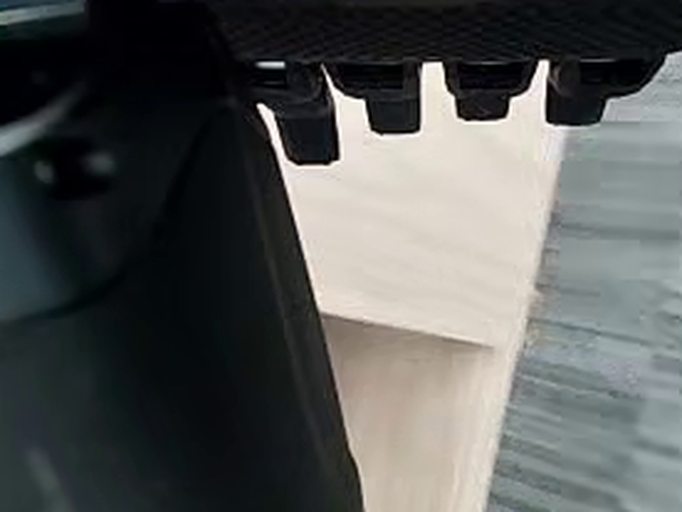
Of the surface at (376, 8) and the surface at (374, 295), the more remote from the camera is the surface at (374, 295).
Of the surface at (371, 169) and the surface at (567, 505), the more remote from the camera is the surface at (567, 505).
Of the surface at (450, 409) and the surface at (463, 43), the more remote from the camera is the surface at (450, 409).
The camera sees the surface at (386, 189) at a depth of 44.4 cm.
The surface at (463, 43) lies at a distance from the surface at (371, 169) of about 35.5 cm.
